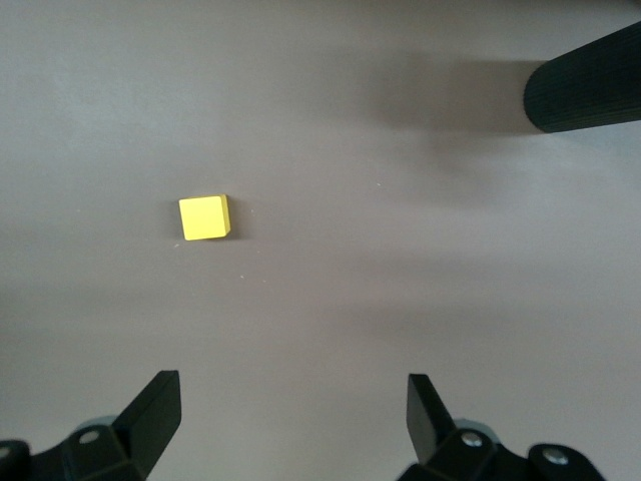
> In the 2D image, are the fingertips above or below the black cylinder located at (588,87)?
below
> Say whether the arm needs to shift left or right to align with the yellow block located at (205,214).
left
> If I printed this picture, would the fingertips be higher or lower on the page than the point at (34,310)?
lower
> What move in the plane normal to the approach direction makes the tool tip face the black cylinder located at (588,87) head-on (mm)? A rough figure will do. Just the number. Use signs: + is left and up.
(-284, +190)
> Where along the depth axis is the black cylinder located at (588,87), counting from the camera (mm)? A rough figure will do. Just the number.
392
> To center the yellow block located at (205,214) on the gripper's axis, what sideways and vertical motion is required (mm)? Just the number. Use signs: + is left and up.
(+126, +57)
